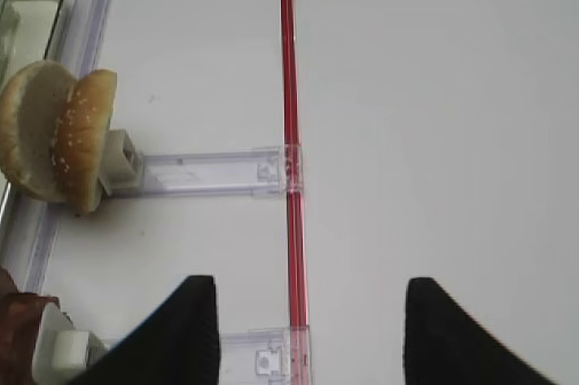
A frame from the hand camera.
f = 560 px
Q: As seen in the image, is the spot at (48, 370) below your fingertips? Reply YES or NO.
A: YES
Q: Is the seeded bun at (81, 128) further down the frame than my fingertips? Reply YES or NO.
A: NO
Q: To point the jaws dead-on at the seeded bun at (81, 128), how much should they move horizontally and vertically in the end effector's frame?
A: 13.0 cm left / 2.4 cm down
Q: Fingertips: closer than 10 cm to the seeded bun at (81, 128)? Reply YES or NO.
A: NO
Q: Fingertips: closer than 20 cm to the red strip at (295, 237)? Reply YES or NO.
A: NO
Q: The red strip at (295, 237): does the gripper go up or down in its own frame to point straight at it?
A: down
